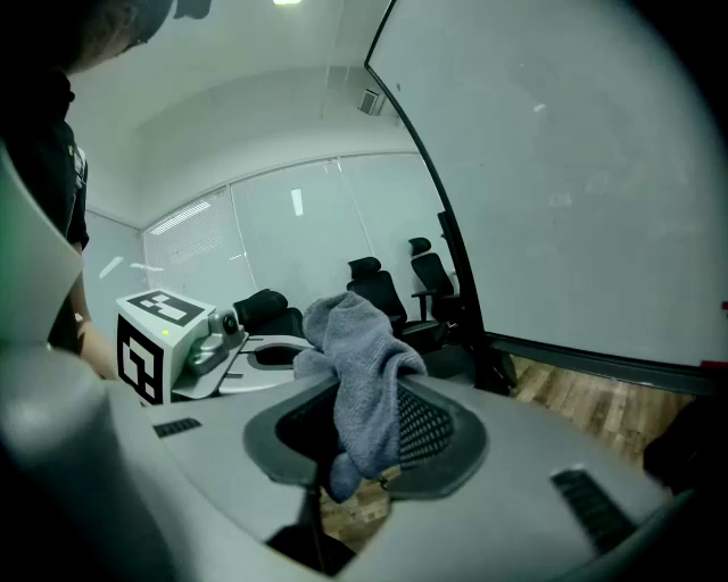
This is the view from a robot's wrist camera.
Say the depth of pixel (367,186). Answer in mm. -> Approximately 1582 mm.
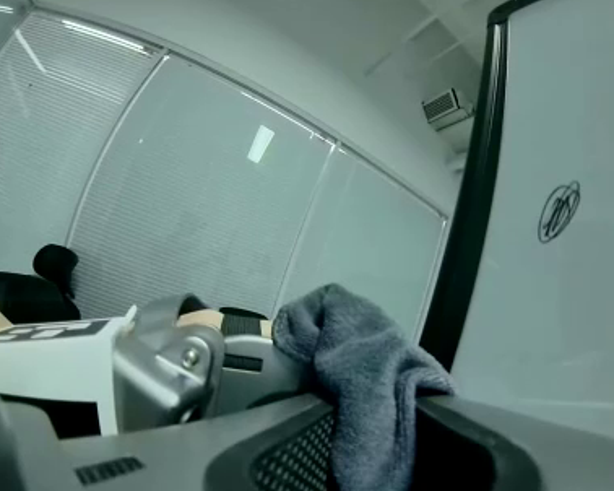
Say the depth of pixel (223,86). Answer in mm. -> Approximately 1258 mm.
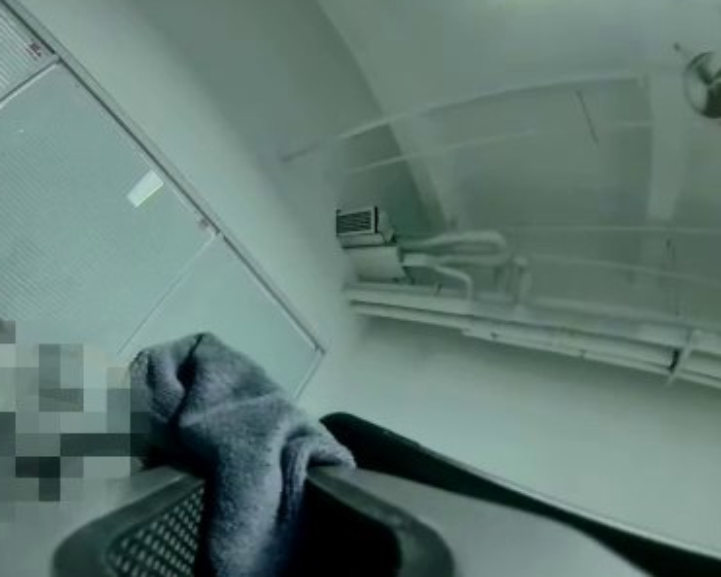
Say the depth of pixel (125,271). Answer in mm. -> Approximately 947 mm.
